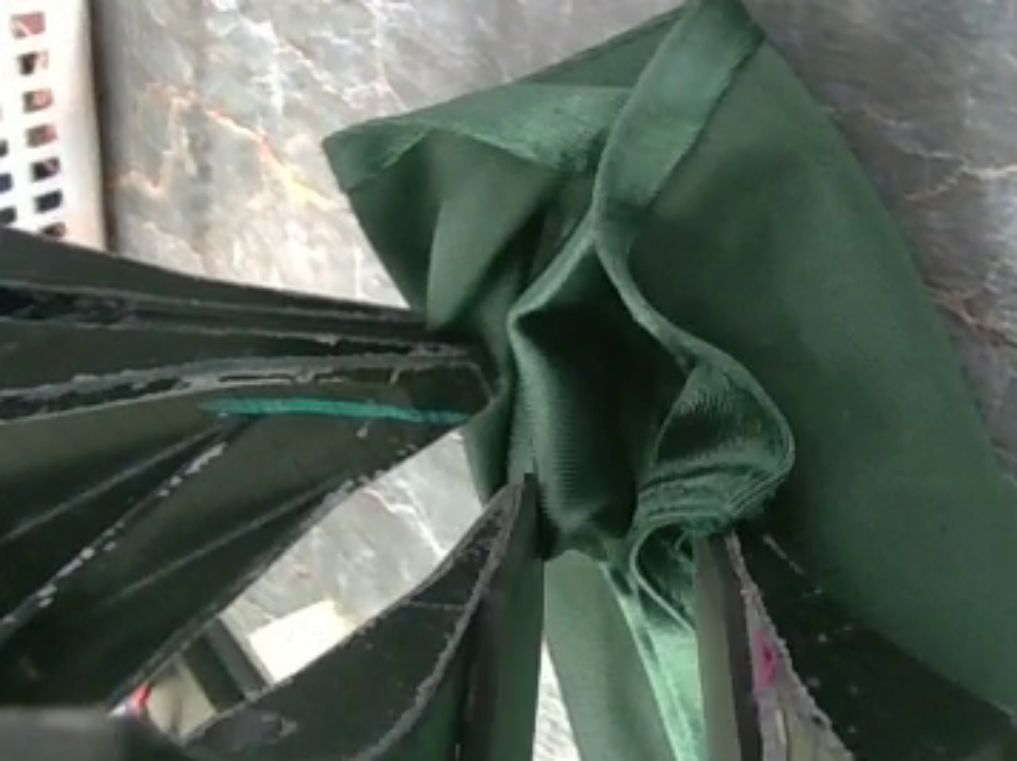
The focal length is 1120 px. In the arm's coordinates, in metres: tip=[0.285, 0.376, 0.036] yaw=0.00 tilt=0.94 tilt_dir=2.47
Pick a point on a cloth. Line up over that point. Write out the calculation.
Cloth: at (668, 249)
Going straight down, the gripper lands at: (618, 514)
Error right in the picture ~ 0.009 m
Error up in the picture ~ 0.038 m
Picture right, in the arm's axes = (cos(yaw), sin(yaw)) = (cos(0.00), sin(0.00)) = (1.000, 0.000)
Picture up, in the arm's axes = (-sin(yaw), cos(yaw)) = (0.000, 1.000)
Move = error right * picture right + error up * picture up = 0.009 * (1.000, 0.000) + 0.038 * (0.000, 1.000) = (0.009, 0.038) m
Target = tip + move = (0.285, 0.376) + (0.009, 0.038) = (0.294, 0.414) m
Length of the move = sqrt(0.009**2 + 0.038**2) = 0.039 m
Lined up before the move (within 0.02 m)? 0.039 >= 0.02, so no
